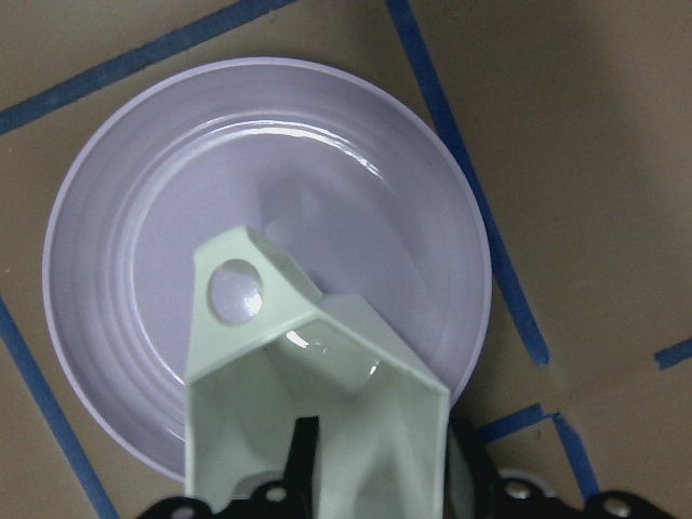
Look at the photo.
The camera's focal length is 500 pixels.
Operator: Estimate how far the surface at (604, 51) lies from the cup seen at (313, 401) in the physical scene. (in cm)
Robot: 21.5 centimetres.
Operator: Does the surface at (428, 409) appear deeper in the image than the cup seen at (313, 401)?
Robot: No.
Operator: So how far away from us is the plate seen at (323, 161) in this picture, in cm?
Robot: 23.8 centimetres.
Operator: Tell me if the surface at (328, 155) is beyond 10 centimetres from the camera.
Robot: Yes.
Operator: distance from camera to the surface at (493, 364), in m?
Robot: 0.259 metres.
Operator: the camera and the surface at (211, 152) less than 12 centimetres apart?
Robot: No.
